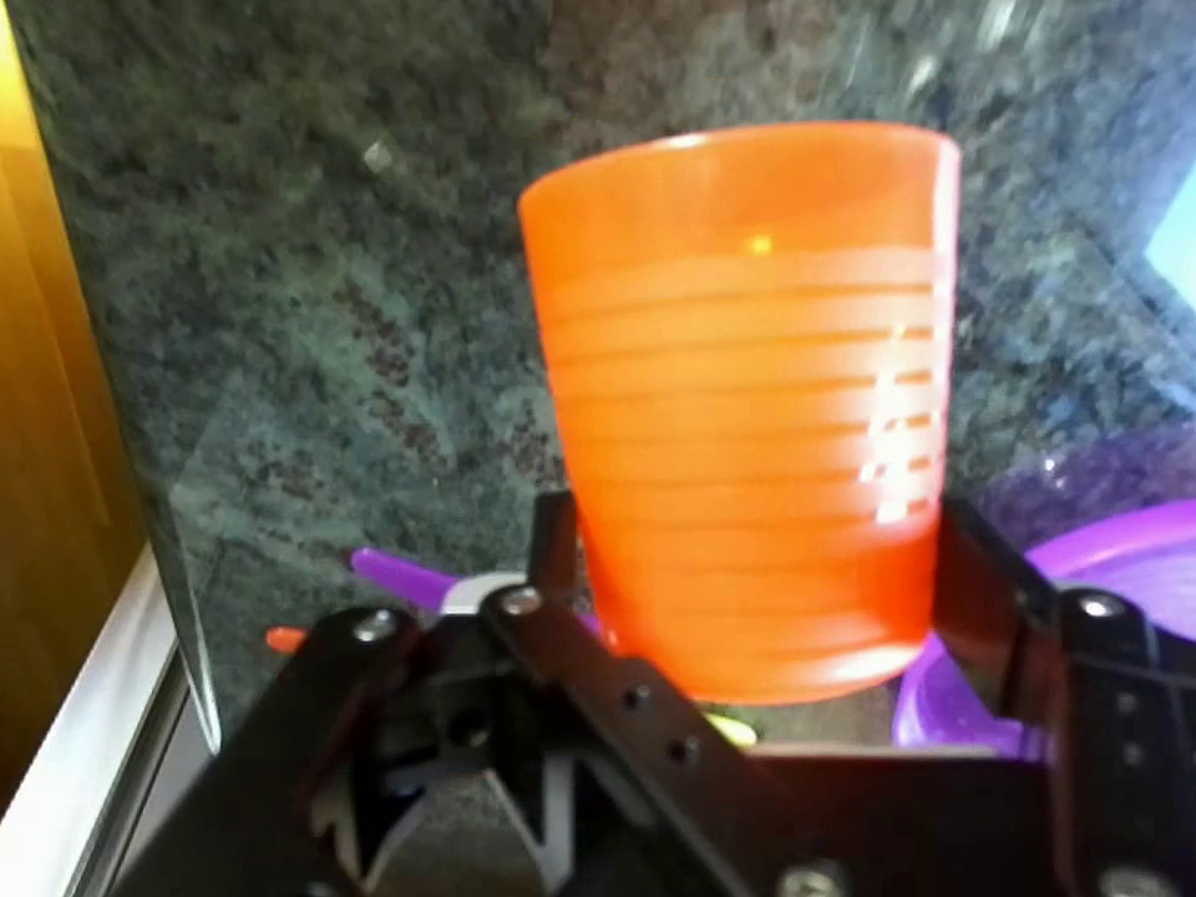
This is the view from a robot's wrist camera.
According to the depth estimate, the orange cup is 12 cm from the camera.
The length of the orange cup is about 9 cm.
